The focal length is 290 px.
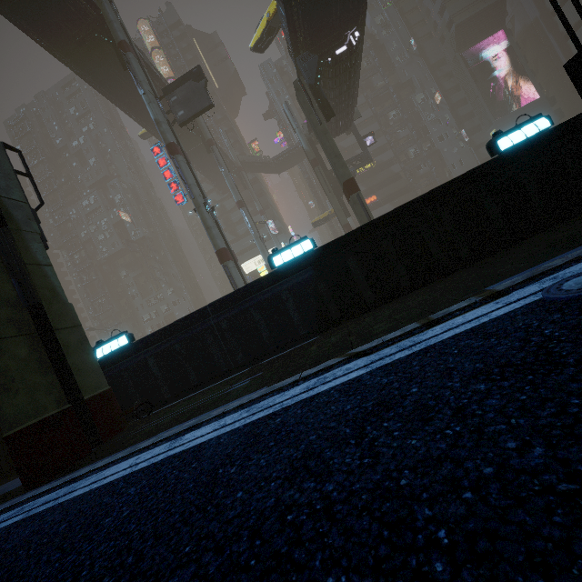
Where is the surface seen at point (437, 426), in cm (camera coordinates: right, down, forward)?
(83, 76, 164)

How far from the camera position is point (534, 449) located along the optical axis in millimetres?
1199

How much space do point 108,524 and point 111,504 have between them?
1.60ft

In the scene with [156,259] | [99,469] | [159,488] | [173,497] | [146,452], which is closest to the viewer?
[173,497]

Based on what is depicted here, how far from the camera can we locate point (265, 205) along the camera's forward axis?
62844 millimetres

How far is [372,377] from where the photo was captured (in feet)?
9.27

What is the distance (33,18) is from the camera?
22.1 m

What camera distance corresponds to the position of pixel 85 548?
2.19 meters

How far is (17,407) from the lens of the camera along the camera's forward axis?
5.59m

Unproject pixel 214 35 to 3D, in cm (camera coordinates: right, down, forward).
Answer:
(-1759, -5861, 6662)

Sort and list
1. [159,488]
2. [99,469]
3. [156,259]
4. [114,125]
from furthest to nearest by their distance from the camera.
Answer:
[114,125] > [156,259] > [99,469] > [159,488]

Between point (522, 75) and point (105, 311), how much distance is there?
99.0 metres

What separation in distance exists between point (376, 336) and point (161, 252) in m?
72.5

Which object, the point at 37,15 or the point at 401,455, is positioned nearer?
the point at 401,455

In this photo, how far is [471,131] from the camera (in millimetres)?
57625

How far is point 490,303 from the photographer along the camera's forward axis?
3.45 metres

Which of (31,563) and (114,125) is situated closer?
(31,563)

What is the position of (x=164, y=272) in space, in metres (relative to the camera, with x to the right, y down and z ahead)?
(-29.21, -4.29, 67.00)

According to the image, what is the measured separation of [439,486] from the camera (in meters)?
1.24

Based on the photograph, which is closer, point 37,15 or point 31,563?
point 31,563

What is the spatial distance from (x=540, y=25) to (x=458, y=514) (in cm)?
10579

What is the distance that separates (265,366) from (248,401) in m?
2.39

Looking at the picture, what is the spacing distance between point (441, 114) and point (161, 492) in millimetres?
71785
